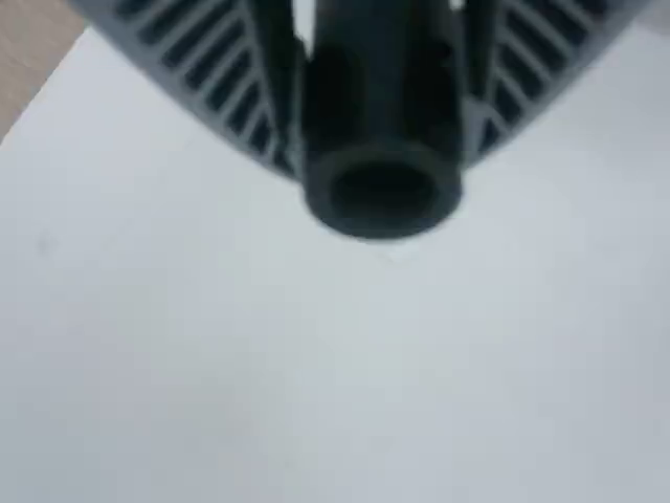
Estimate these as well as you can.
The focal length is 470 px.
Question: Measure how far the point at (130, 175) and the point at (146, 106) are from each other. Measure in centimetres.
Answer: About 3.2 centimetres apart.

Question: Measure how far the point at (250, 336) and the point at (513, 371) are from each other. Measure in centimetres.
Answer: About 14.2 centimetres apart.

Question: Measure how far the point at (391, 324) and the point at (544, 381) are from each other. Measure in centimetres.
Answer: About 9.4 centimetres apart.

